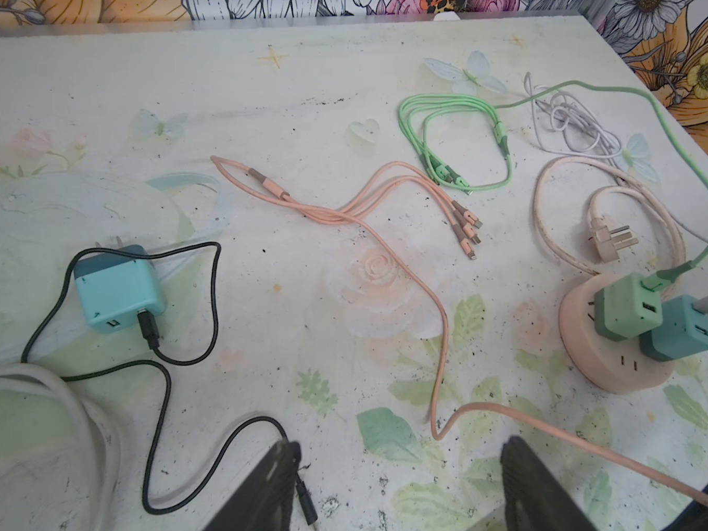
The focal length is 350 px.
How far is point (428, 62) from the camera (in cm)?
47.2
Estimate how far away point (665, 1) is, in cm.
60.1
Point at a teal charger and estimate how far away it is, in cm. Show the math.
Pixel: (116, 279)
Edge pixels: (108, 253), (129, 325)
Size in the image = sqrt((129 - 108)^2 + (325 - 253)^2) = 75 px
Physical size ≈ 4.8 cm
Depth = focal length * physical size / size in the image = 350 * 4.8 / 75 = 22.4 cm
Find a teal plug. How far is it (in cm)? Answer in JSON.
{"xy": [682, 338], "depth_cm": 28.0}
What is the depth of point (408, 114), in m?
0.415
